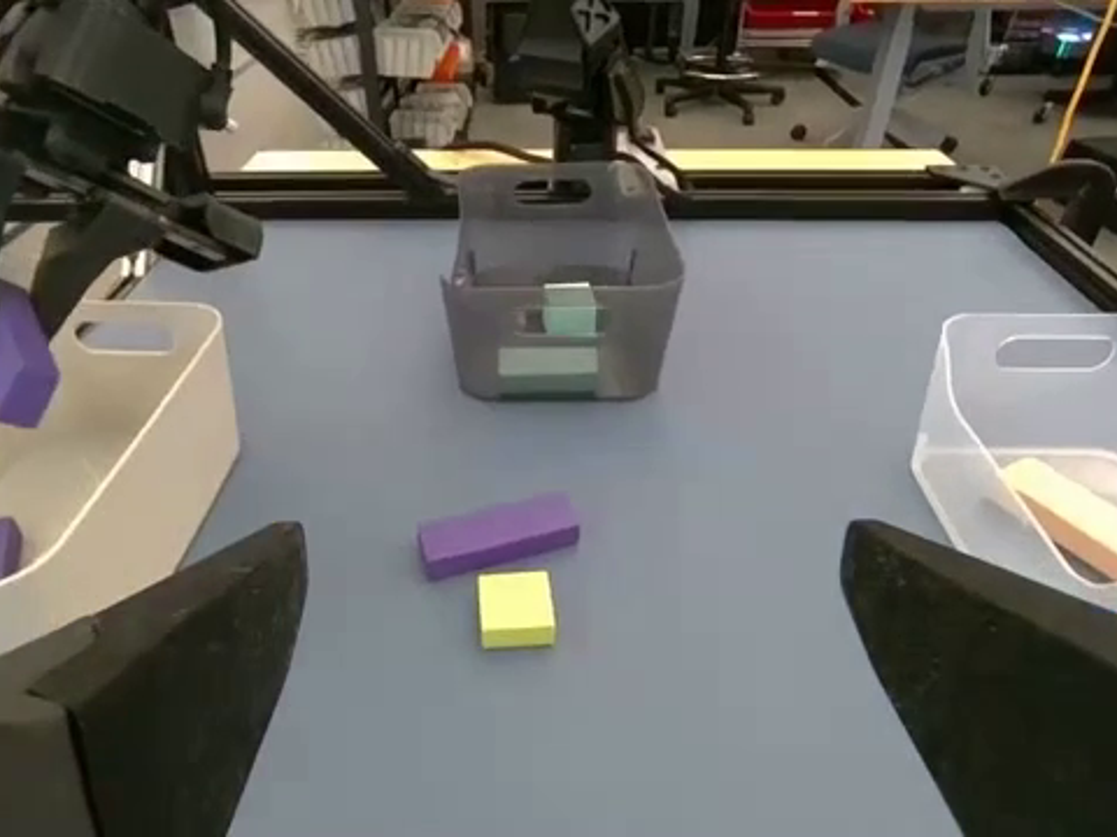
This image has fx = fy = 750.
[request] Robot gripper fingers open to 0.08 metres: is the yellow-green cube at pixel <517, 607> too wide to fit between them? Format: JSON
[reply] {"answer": false}
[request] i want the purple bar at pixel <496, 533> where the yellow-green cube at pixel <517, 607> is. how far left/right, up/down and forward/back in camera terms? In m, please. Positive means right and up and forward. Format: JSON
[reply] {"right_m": 0.01, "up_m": -0.03, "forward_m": -0.03}
